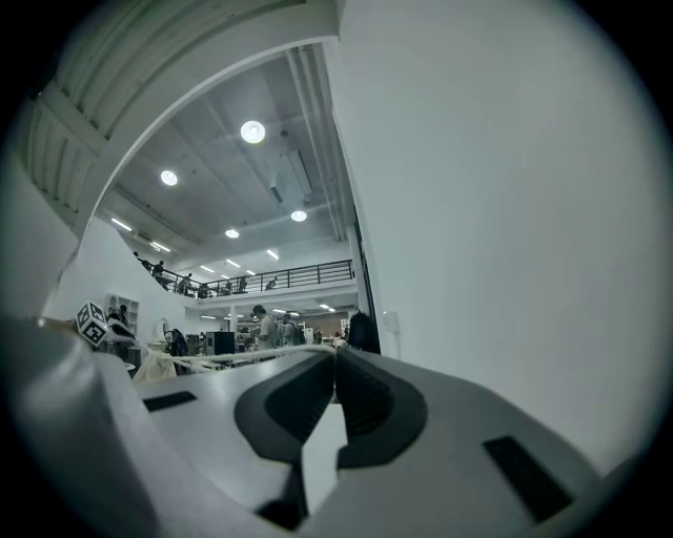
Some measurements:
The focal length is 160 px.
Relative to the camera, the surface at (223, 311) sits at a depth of 7.18 m.
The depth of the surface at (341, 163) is 3.60 m.
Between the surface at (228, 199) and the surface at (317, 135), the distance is 4.55 m.
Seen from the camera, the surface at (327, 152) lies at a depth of 3.47 m.
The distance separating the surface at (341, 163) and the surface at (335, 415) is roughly 4.57 m.
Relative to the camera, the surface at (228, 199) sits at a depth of 5.33 m.
